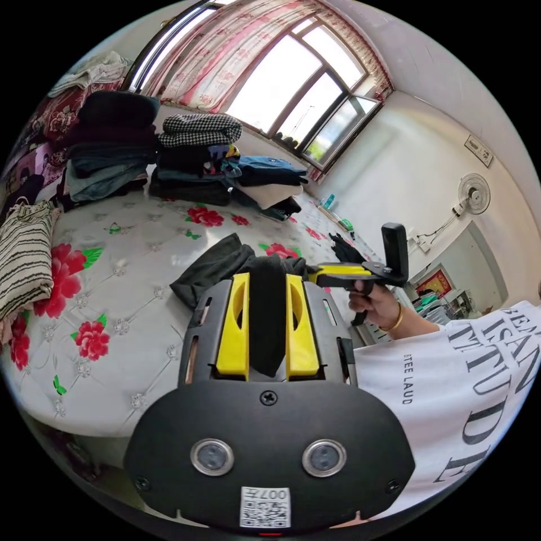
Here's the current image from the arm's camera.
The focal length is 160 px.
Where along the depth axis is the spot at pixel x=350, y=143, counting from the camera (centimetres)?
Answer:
188.6 centimetres
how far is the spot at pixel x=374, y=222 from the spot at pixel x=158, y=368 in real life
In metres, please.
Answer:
2.761 metres
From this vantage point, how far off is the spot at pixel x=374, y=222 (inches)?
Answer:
82.1 inches
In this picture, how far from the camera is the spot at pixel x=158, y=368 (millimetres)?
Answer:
224 millimetres
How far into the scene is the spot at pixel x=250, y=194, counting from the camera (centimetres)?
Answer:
78.7 centimetres
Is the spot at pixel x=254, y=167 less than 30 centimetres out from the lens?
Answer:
No
